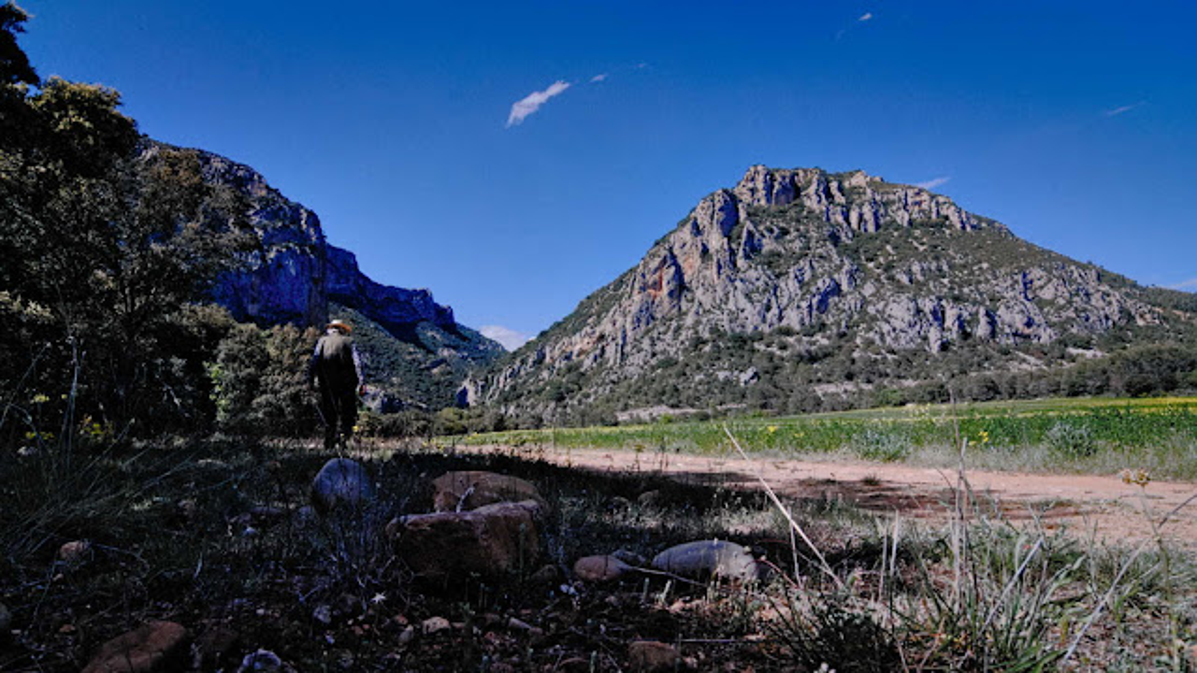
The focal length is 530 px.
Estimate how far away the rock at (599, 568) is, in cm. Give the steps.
Edge pixels: (573, 569), (634, 569)
Physical size ≈ 30.4 cm
Size in pixels = 634 − 573 = 61 px
Depth = focal length × physical size / size in pixels = 530 × 30.4 / 61 = 264.1 cm
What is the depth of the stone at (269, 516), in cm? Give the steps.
Edge pixels: (249, 514), (288, 514)
Physical size ≈ 24.4 cm
Size in pixels = 288 − 249 = 39 px
Depth = focal length × physical size / size in pixels = 530 × 24.4 / 39 = 331.6 cm
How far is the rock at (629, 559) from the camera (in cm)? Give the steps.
Edge pixels: (614, 550), (647, 566)
Physical size ≈ 20.4 cm
Size in pixels = √((647 − 614)² + (566 − 550)²) = 37 px
Depth = focal length × physical size / size in pixels = 530 × 20.4 / 37 = 292.2 cm
